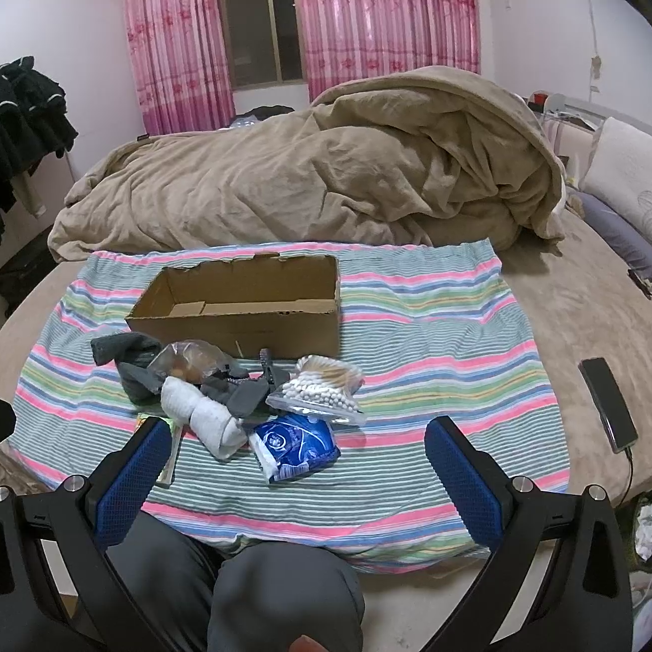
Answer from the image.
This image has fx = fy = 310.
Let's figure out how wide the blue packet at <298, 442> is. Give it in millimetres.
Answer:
73 millimetres
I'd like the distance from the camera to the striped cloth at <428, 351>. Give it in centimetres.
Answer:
34.0 centimetres
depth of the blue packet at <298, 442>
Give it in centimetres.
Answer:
26.4 centimetres
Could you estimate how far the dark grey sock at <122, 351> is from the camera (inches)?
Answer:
10.7 inches
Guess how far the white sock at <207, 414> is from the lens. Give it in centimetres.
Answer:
26.0 centimetres
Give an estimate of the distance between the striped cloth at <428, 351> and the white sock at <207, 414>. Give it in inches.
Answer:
9.9 inches
